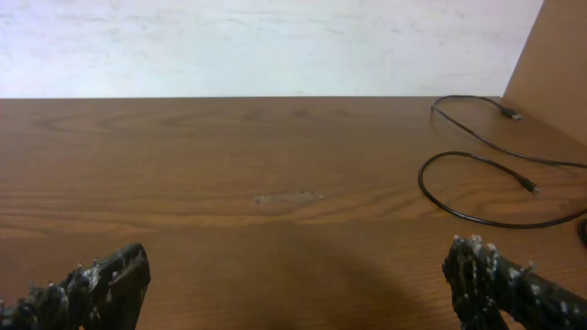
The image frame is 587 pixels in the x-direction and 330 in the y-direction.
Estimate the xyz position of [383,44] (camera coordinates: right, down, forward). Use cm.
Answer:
(17.9, -22.9, 56.8)

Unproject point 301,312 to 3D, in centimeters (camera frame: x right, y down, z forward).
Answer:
(0.9, 12.0, 24.0)

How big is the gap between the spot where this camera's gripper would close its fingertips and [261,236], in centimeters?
21.6

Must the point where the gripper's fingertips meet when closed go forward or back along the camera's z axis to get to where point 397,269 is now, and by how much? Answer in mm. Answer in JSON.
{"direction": "forward", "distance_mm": 181}

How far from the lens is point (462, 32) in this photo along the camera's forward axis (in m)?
0.572

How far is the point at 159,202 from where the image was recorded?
13.38 inches

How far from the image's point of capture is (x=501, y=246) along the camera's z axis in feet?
0.994

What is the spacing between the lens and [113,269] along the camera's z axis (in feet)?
0.254

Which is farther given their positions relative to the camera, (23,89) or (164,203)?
(23,89)

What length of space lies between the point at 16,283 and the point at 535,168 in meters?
0.618

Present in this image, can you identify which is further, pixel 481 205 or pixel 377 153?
pixel 377 153

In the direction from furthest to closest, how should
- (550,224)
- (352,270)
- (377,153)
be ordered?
(377,153), (550,224), (352,270)

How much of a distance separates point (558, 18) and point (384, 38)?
0.308m

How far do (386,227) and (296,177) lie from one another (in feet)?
0.420

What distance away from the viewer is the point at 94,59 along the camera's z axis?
0.527 metres

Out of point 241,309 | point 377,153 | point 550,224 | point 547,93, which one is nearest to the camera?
point 241,309

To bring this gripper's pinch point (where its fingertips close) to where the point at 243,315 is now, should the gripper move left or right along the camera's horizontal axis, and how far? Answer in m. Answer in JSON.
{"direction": "left", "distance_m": 0.037}

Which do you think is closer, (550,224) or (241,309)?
(241,309)

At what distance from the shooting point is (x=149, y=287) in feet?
0.831

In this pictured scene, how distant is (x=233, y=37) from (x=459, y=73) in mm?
464

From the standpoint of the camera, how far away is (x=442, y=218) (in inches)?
13.15

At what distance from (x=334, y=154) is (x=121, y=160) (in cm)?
29.6

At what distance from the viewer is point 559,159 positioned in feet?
1.461

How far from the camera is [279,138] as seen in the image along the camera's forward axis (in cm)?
46.8

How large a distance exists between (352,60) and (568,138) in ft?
1.292

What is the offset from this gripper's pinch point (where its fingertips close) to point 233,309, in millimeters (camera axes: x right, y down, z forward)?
(-46, 83, 146)

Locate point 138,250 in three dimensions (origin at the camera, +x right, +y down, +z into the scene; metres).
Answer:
(-0.046, 0.026, 0.090)
